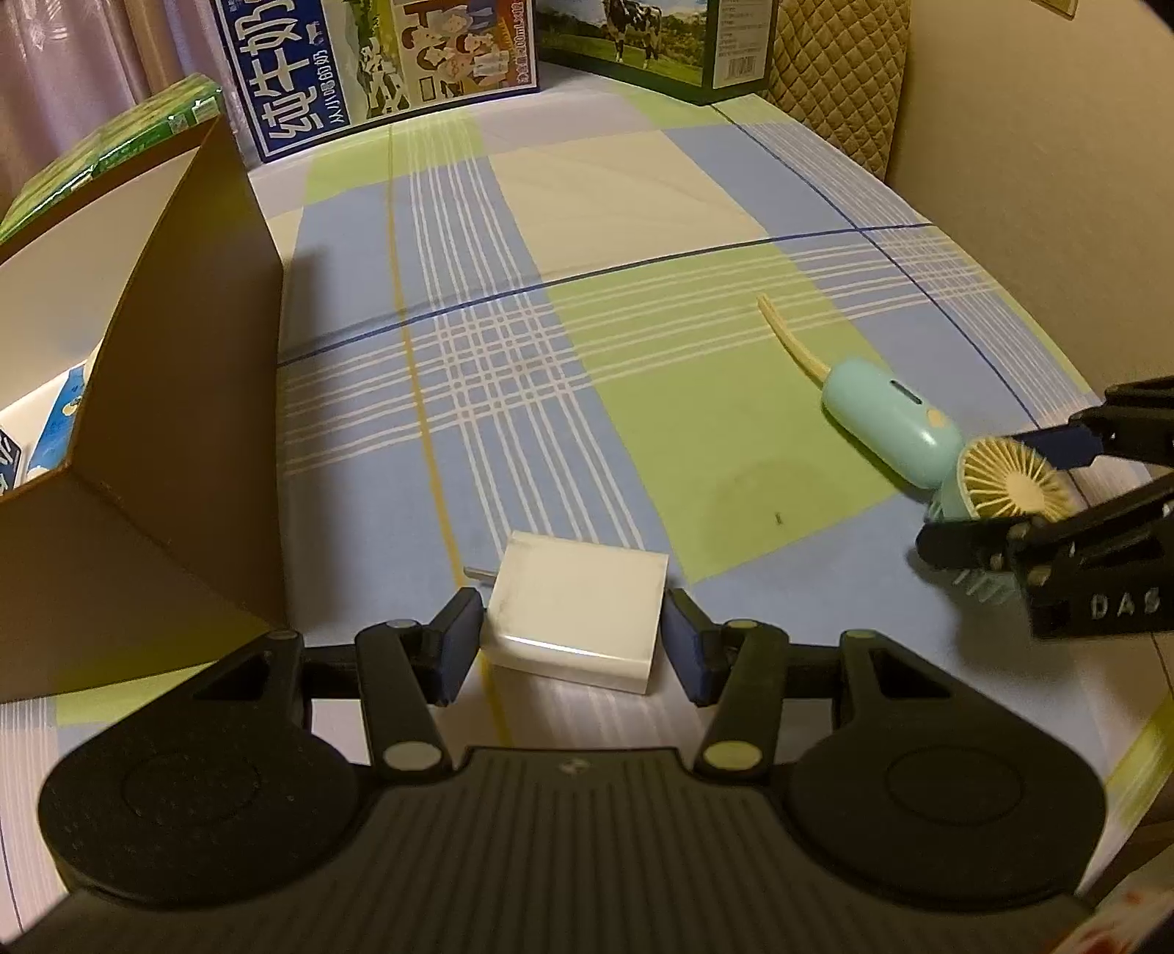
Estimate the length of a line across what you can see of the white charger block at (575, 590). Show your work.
Real size ≈ 4.1 cm
Edges: (562, 678), (583, 542)
Size in the image = √((583 − 562)² + (678 − 542)²) = 138 px
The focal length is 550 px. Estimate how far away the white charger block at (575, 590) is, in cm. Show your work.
Depth = focal length × real size ÷ size in the image = 550 × 4.1 ÷ 138 = 16.3 cm
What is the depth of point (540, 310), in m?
0.268
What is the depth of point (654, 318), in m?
0.263
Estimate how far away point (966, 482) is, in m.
0.159
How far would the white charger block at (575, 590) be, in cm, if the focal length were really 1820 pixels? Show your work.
Depth = focal length × real size ÷ size in the image = 1820 × 4.1 ÷ 138 = 54.1 cm
